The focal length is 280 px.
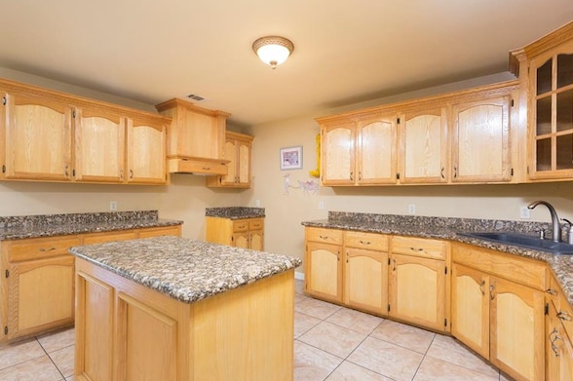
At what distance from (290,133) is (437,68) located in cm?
214

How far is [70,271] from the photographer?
2524mm

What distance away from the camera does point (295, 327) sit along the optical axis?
8.53 feet

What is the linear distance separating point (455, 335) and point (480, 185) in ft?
4.69

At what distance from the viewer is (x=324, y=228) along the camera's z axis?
127 inches

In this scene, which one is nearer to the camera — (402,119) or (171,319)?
(171,319)

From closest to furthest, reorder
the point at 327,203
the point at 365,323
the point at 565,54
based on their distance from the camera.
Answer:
1. the point at 565,54
2. the point at 365,323
3. the point at 327,203

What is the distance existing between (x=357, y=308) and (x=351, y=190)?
143 centimetres

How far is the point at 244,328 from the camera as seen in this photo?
44.7 inches

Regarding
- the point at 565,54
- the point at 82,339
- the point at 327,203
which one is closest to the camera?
the point at 82,339

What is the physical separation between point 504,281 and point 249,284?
1.85 m

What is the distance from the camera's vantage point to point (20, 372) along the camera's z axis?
1932 millimetres

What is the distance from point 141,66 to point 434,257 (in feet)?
10.4

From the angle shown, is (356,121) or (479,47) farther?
(356,121)

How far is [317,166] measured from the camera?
394cm

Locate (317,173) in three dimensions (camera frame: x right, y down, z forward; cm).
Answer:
(42, -22, 388)

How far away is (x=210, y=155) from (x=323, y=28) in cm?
240

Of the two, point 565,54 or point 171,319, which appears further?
point 565,54

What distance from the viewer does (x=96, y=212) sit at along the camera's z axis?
3184mm

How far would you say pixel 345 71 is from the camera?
271 cm

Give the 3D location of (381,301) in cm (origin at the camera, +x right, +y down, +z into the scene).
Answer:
(95, 112, 281)

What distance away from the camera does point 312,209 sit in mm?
4060

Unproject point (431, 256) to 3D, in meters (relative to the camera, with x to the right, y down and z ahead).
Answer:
(1.30, 0.60, 2.53)
